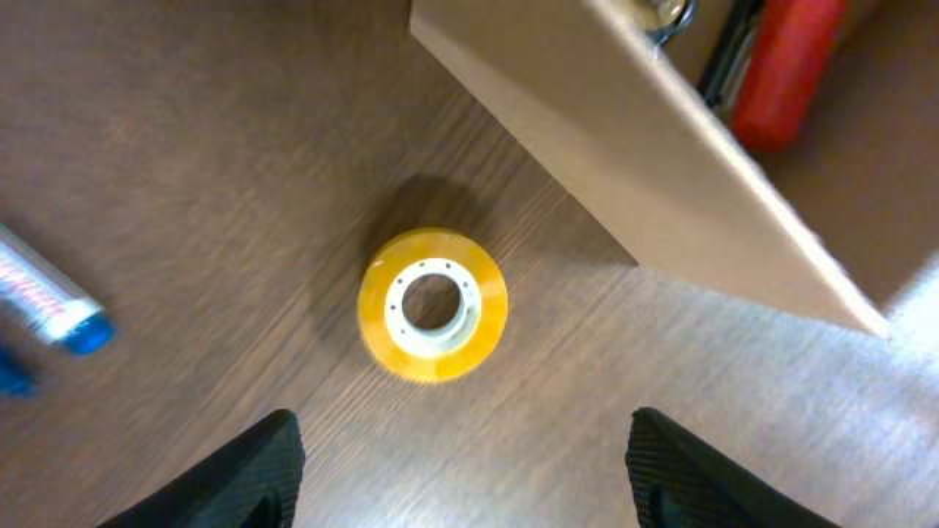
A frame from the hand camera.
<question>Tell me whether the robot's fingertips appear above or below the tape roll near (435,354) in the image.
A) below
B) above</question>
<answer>A</answer>
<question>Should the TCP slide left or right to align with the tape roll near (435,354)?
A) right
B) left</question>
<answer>B</answer>
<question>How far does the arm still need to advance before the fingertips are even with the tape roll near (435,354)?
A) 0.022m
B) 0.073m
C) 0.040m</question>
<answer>B</answer>
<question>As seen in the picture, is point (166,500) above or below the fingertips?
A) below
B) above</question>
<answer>A</answer>
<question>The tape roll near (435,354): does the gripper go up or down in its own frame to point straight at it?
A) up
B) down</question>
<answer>B</answer>
